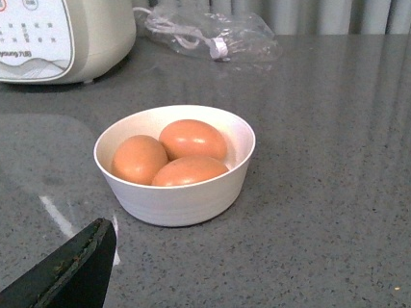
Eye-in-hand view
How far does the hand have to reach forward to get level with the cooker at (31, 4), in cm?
35.4 centimetres
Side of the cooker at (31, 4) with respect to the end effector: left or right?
left
